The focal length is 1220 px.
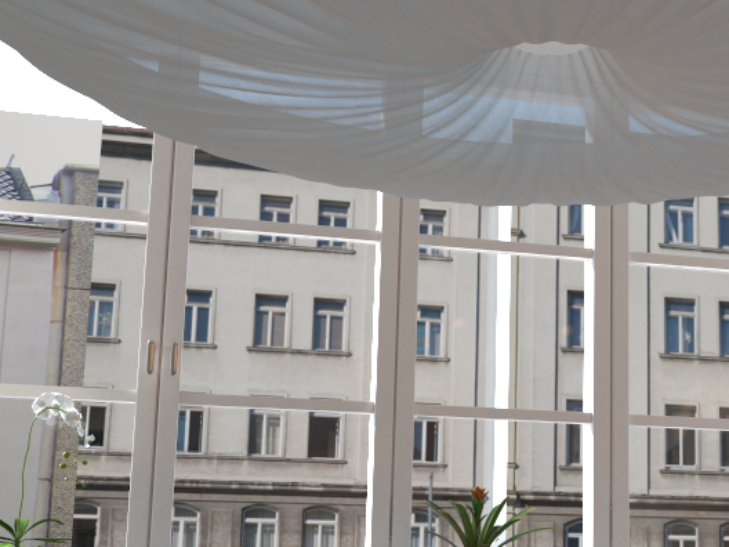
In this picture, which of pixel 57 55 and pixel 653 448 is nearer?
pixel 57 55

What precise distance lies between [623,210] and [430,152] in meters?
2.44

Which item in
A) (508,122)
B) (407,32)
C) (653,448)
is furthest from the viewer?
(653,448)

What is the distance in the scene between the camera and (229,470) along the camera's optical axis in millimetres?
58632

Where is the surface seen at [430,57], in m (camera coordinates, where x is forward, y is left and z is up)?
(1.30, -0.07, 0.23)

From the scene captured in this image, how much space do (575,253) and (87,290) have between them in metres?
57.8

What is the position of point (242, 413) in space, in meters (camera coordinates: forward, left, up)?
(59.18, 5.82, -6.74)

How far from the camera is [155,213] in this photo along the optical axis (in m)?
3.69

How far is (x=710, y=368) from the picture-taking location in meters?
52.0

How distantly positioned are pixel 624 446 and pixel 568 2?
279cm

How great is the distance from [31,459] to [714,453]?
103ft

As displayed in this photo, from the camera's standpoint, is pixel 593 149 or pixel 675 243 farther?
pixel 675 243

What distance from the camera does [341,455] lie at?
2281 inches

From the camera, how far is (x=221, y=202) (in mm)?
61140

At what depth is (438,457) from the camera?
56930 mm

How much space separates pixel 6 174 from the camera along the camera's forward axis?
60.9 m

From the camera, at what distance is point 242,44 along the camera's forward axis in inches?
50.8

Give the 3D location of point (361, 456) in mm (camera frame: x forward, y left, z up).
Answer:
(57759, 158, -8670)

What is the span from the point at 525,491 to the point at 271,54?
2105 inches

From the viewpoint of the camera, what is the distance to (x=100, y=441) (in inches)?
2345

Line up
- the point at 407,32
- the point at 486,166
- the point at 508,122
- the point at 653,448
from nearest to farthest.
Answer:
the point at 407,32, the point at 508,122, the point at 486,166, the point at 653,448

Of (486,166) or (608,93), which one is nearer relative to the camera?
(608,93)

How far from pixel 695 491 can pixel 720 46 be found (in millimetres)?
52509
